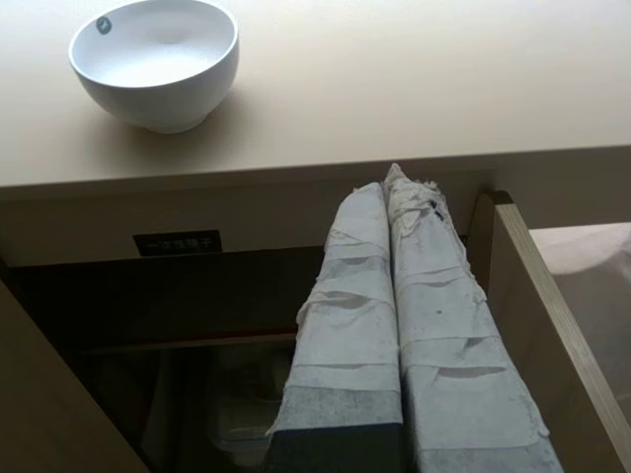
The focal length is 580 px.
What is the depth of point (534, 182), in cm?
44.0
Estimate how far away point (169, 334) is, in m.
0.794
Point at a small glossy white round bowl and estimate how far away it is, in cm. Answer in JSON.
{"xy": [155, 49], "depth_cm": 44.4}
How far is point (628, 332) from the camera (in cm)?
78.2
